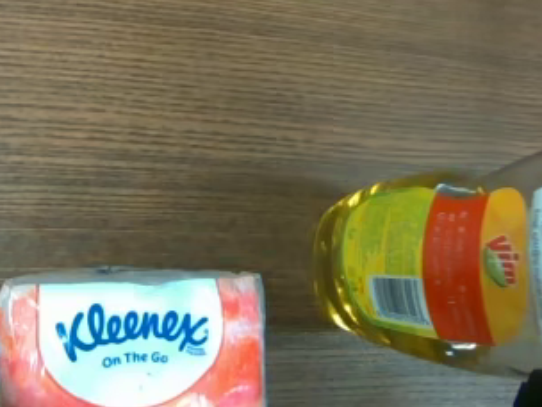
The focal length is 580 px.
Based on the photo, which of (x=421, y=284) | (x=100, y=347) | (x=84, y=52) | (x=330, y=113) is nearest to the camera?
(x=100, y=347)

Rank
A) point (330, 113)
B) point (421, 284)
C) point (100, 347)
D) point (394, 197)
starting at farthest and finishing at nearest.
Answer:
point (330, 113) → point (394, 197) → point (421, 284) → point (100, 347)

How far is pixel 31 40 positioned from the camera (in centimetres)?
21.7

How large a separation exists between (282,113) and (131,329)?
0.511 feet

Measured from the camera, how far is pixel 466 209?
0.567 ft

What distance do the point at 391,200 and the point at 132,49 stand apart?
4.66 inches

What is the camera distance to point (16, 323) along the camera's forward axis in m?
0.107

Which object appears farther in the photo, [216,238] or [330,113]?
[330,113]

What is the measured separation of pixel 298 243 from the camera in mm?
249

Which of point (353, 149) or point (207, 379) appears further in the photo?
point (353, 149)

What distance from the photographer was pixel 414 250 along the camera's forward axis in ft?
0.606

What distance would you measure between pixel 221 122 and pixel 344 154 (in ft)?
0.189

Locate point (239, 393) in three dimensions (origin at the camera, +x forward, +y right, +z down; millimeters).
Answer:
(122, -7, 40)

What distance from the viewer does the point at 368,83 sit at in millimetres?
268

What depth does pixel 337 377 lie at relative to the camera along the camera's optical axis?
9.86 inches

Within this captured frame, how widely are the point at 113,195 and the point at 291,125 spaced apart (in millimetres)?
82

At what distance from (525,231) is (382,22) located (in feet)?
0.501

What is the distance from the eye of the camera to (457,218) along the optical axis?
0.173 m

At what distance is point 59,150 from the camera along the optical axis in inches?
8.55

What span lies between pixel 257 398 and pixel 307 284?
126 mm

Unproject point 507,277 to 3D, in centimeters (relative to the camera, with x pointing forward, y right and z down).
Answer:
(15.3, 6.0, 1.9)

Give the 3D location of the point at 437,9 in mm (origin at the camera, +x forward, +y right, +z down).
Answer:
(285, 80, -93)
